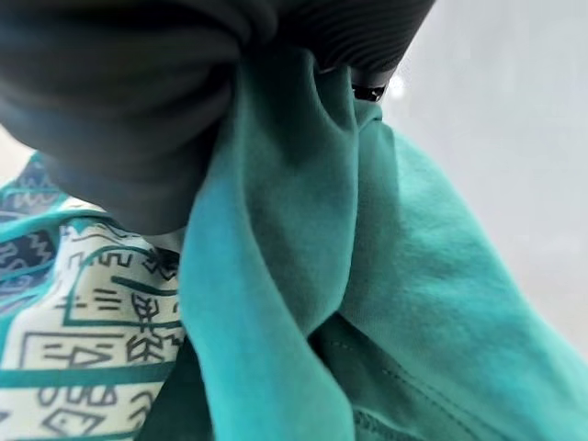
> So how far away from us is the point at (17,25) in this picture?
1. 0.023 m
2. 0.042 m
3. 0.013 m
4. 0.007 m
2. 0.042 m
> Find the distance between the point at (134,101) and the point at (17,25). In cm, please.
1.8 cm
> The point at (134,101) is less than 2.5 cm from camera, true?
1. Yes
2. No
2. No
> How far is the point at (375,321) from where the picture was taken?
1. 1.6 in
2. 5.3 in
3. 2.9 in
3. 2.9 in
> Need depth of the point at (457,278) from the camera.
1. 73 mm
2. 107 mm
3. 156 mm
1. 73 mm
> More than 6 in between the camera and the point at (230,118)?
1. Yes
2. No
2. No
